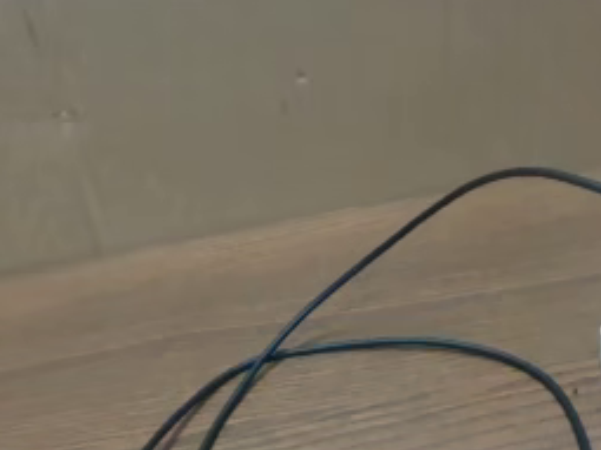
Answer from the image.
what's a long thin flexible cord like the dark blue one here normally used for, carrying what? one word electricity
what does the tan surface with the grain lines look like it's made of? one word wood
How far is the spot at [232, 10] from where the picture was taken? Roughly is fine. About 0.58 m.
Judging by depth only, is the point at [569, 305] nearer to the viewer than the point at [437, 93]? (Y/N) Y.
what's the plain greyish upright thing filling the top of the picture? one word wall
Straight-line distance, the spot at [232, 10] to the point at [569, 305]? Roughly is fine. About 0.32 m.
